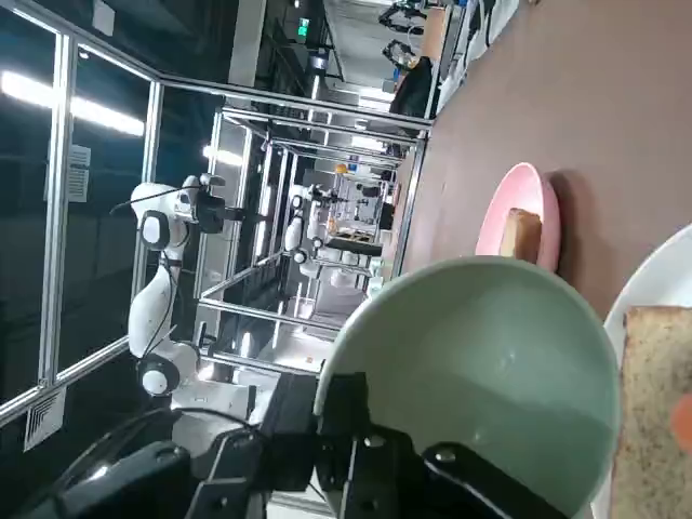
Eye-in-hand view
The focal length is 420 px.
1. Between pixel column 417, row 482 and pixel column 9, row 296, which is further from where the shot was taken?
My answer is pixel column 9, row 296.
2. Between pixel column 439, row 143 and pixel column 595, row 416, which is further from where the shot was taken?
My answer is pixel column 439, row 143.
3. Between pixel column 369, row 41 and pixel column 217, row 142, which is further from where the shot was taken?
My answer is pixel column 369, row 41.
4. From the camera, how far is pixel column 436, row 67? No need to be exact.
About 2.1 m.
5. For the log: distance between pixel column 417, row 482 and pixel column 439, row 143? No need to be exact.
1.4 m or so.
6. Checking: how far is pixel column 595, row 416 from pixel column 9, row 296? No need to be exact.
About 3.5 m.
